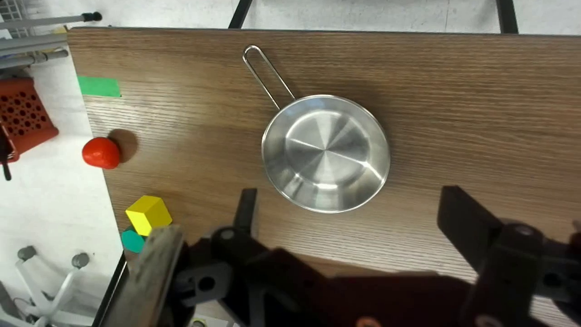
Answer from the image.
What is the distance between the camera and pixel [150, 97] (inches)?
Along the camera's viewing axis, pixel [150, 97] is 15.8 inches out.

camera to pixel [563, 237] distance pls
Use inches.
Relative to the camera, pixel [563, 237] sits at a depth of 13.5 inches.

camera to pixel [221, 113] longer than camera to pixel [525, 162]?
Yes

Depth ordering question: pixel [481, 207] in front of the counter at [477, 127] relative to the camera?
Yes

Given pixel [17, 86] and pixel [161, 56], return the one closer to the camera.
Between pixel [17, 86] and pixel [161, 56], the one more in the foreground is pixel [161, 56].

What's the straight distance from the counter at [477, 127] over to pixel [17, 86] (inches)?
The distance of the counter at [477, 127] from pixel [17, 86] is about 57.7 inches.

